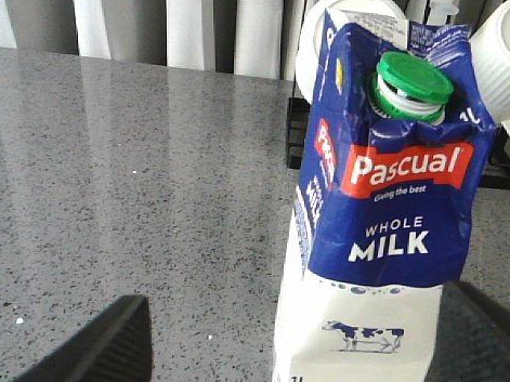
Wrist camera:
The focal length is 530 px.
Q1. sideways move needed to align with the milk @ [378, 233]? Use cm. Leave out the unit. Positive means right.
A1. +3.0

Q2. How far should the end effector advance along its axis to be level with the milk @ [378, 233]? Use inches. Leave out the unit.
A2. 3.7

